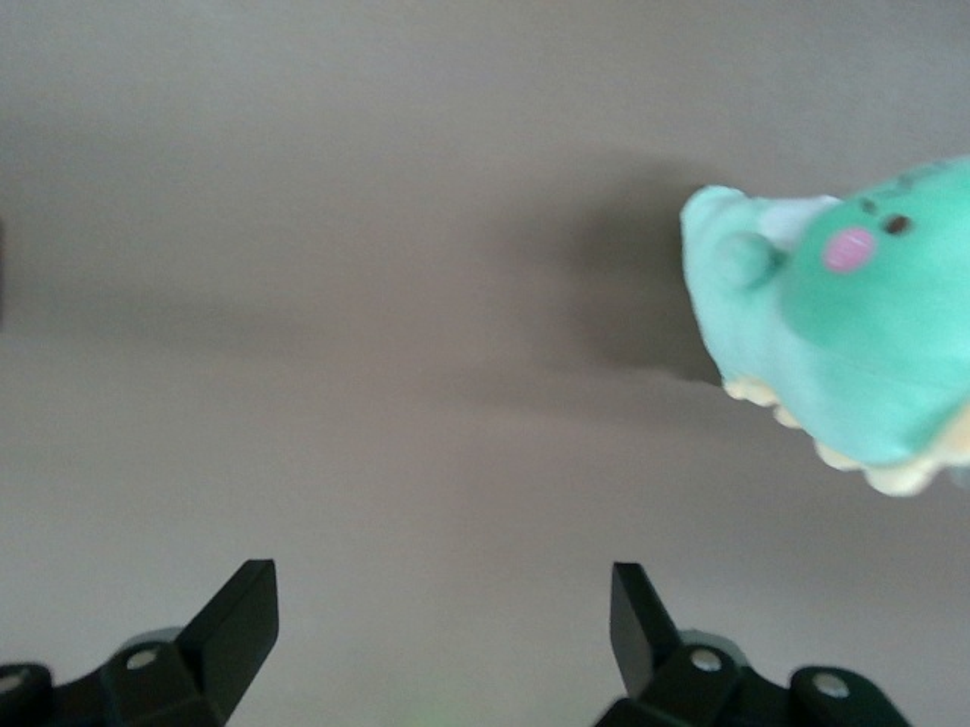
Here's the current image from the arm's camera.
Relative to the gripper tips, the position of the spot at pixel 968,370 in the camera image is higher.
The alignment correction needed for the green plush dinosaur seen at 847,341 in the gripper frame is 14.7 centimeters right and 6.2 centimeters up.
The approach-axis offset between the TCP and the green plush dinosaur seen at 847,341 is 6.2 centimeters.
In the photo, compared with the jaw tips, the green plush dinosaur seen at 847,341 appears higher.
